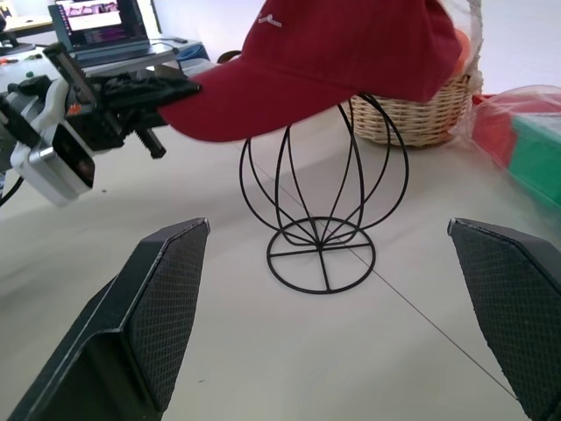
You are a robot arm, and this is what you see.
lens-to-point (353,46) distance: 25.3 cm
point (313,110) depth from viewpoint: 26.1 cm
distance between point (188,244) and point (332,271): 32.2 cm
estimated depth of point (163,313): 7.0 cm
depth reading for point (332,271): 39.1 cm
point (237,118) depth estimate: 26.5 cm
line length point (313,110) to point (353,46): 5.4 cm
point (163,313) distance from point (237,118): 21.6 cm
